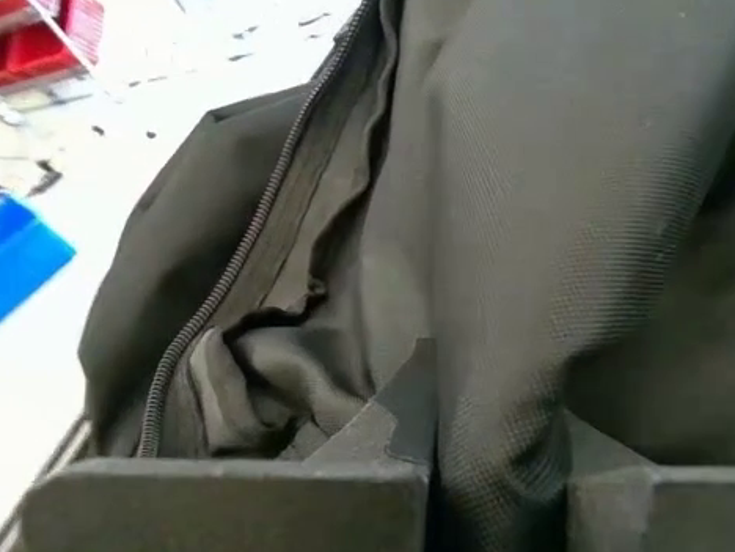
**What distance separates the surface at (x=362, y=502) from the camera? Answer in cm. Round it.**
Roughly 3 centimeters

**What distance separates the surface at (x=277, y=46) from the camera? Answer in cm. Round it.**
Roughly 284 centimeters

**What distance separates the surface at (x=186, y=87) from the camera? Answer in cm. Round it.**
Roughly 298 centimeters

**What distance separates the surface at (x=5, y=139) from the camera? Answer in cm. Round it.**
Roughly 353 centimeters

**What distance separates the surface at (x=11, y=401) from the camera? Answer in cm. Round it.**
Roughly 172 centimeters

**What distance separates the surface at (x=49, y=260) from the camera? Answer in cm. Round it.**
Roughly 216 centimeters

